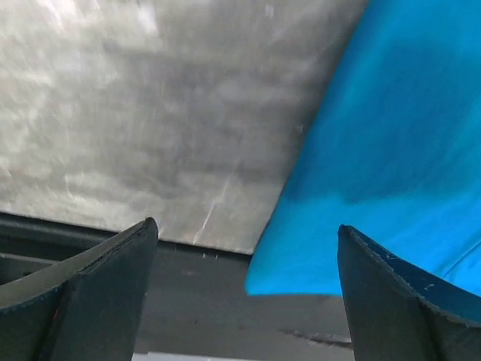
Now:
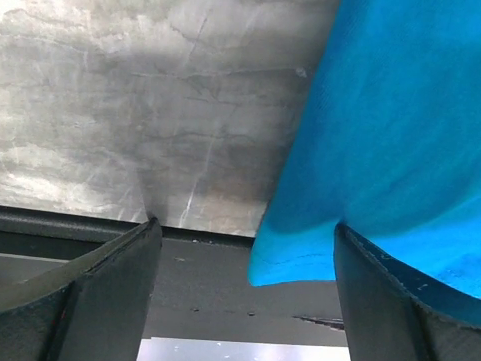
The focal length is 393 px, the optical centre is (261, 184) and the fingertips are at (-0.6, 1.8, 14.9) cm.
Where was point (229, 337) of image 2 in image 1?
[219, 352]
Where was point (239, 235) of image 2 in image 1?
[240, 252]
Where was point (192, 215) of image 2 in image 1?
[205, 233]
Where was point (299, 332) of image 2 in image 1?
[282, 347]
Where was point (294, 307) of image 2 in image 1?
[280, 321]
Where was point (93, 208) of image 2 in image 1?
[127, 224]
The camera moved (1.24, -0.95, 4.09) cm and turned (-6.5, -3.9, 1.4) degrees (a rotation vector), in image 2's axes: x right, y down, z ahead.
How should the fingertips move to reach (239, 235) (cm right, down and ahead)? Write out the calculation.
Same point in image 1: (240, 252)
Lens distortion: small
Without the rotation = (240, 252) rotated by (6.5, 3.9, -1.4) degrees = (268, 207)
Shift in x = 268 - 239 = 29 px
Pixels from centre = 268 - 261 = 7 px
Depth = (focal length * move right - pixels from centre * move ahead) / shift = (393 * 1.24 - 7 * 4.09) / 29 = (487.32 - 28.63) / 29 = 458.69 / 29 = 15.8 cm
Right of the camera = (x - centre x) * depth / focal length = (239 - 261) * 15.8 / 393 = -0.9 cm
Down from the camera = (y - centre y) * depth / focal length = (235 - 184) * 15.8 / 393 = 2.1 cm
From the fingertips = (right, down, depth) - fingertips = (-0.9, 2.1, 15.8) - (-0.6, 1.8, 14.9) = (-0.3, 0.3, 0.9) cm
Between the fingers? yes
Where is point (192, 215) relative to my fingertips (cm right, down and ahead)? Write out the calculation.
Same point in image 1: (205, 233)
Lens distortion: small
Without the rotation = (205, 233) rotated by (6.5, 3.9, -1.4) degrees = (233, 189)
Shift in x = 233 - 192 = 41 px
Pixels from centre = 233 - 261 = -28 px
Depth = (focal length * move right - pixels from centre * move ahead) / shift = (393 * 1.24 - (-28) * 4.09) / 41 = (487.32 - (-114.52)) / 41 = 601.84 / 41 = 14.7 cm
Right of the camera = (x - centre x) * depth / focal length = (192 - 261) * 14.7 / 393 = -2.6 cm
Down from the camera = (y - centre y) * depth / focal length = (215 - 184) * 14.7 / 393 = 1.2 cm
From the fingertips = (right, down, depth) - fingertips = (-2.6, 1.2, 14.7) - (-0.6, 1.8, 14.9) = (-2.0, -0.6, -0.2) cm
Between the fingers? maybe
